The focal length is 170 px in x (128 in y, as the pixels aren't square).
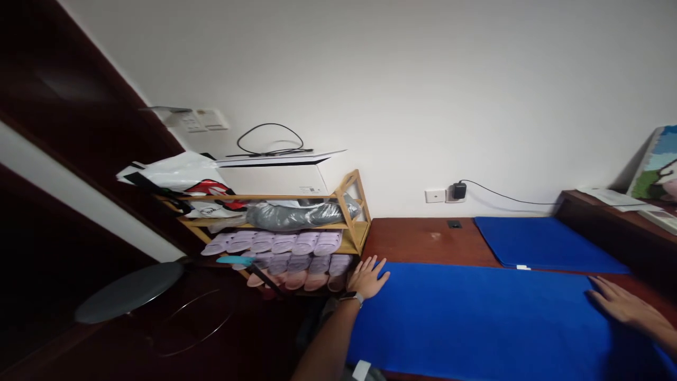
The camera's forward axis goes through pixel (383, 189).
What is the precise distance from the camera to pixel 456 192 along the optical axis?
2.272 feet

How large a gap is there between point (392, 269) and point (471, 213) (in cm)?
49.7

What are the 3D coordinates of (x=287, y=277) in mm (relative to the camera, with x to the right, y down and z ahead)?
(-527, 640, 928)

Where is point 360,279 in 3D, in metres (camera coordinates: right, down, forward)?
(-0.071, 0.367, 0.519)

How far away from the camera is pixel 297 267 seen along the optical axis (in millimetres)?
844

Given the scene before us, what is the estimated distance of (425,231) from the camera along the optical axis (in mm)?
747

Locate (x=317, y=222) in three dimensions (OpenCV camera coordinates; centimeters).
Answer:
(-22.4, 15.0, 57.0)

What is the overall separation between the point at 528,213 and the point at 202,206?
1.39 m

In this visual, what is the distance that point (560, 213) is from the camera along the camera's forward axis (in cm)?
77.3

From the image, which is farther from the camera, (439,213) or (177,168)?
(439,213)

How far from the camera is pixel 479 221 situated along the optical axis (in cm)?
78.9

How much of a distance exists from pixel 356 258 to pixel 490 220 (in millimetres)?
679

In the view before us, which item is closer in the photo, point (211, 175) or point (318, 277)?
point (211, 175)

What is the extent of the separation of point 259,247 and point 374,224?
1.680 ft

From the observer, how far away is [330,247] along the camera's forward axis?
0.69 m

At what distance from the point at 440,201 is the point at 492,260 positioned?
1.092 feet

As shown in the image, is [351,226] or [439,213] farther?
[439,213]

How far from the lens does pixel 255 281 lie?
0.93 m

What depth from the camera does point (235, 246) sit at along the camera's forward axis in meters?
0.76

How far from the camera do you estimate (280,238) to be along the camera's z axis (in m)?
0.75

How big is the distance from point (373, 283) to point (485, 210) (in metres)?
0.62
